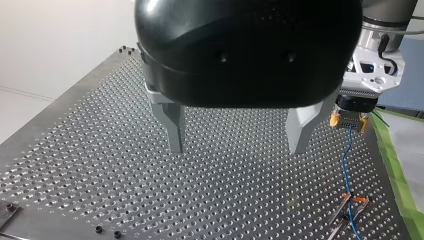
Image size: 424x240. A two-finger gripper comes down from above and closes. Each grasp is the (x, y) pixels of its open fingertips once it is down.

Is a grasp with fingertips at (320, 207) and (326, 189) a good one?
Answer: No

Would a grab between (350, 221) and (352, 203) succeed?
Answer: Yes

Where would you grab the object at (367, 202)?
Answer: [[347, 221], [352, 201]]

